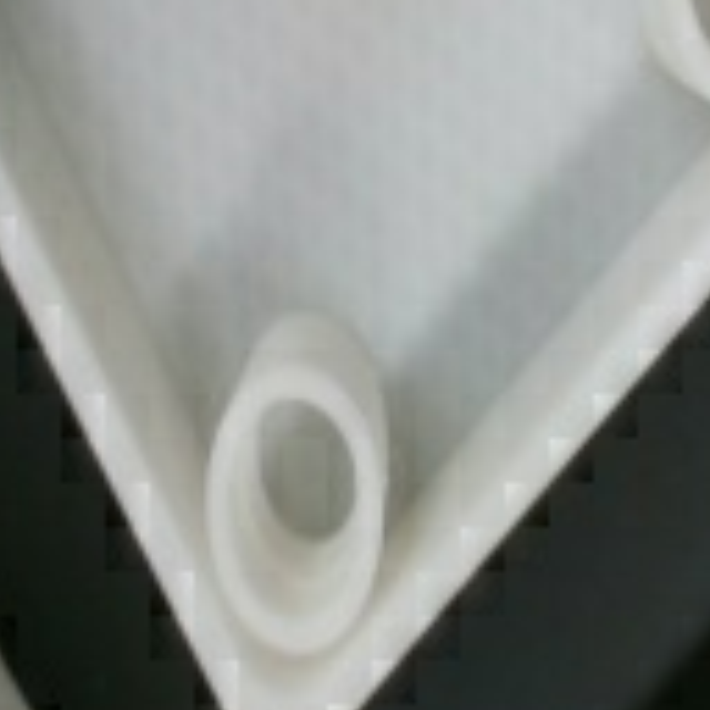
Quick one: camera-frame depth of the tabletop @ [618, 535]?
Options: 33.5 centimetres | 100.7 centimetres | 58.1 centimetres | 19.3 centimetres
19.3 centimetres
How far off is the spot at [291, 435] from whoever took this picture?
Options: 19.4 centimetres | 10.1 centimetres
19.4 centimetres
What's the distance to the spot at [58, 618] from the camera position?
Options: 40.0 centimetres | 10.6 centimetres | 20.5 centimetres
20.5 centimetres
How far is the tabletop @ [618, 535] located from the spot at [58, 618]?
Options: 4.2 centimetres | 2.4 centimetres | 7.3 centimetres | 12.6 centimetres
12.6 centimetres
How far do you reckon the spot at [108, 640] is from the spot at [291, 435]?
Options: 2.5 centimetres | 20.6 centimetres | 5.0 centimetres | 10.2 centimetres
5.0 centimetres
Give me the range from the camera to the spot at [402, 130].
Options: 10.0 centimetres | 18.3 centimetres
18.3 centimetres
